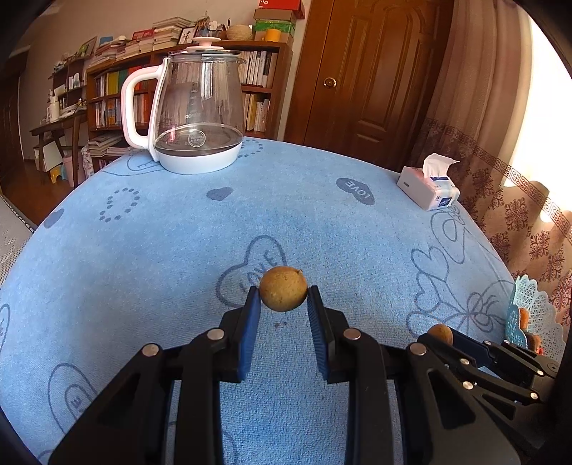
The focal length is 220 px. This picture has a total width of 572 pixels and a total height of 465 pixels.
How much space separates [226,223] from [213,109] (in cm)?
17.7

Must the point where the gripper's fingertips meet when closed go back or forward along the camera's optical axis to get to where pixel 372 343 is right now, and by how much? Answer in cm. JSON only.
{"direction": "back", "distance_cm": 5.9}

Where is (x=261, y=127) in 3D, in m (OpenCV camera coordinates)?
(-0.120, -0.591, 1.084)

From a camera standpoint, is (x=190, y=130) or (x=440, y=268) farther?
(x=190, y=130)

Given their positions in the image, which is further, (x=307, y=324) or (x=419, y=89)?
(x=419, y=89)

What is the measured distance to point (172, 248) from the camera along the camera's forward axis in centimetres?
18.6

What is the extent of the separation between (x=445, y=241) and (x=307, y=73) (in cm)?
121.0

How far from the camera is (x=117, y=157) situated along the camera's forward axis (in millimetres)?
1222

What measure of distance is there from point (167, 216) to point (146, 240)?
4.0 cm

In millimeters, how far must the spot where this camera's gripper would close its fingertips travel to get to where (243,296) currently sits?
51

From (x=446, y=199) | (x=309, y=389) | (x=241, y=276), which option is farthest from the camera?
(x=446, y=199)

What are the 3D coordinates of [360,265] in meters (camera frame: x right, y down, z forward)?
(0.079, 0.030, 0.216)

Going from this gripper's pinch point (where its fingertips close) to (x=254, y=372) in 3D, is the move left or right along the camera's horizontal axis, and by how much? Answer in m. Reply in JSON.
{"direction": "left", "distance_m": 0.019}

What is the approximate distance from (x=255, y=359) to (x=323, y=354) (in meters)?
0.08

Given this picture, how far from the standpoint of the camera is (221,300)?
6.34 inches

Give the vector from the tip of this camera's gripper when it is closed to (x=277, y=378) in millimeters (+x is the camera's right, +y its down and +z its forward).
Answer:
(-4, 60, -6)

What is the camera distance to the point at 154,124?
25.7cm

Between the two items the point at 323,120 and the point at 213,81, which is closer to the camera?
the point at 213,81

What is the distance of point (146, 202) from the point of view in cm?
22.1

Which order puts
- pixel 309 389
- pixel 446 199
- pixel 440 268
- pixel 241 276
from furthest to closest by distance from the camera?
pixel 446 199
pixel 440 268
pixel 241 276
pixel 309 389

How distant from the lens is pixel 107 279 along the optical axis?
0.467ft

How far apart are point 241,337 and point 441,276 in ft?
0.85

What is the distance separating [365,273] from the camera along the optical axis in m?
0.21

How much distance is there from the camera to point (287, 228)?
0.24 m

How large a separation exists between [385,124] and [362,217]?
117.7cm

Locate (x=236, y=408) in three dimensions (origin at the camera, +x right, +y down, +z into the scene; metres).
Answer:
(-0.030, 0.107, 0.104)

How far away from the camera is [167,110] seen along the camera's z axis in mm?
246
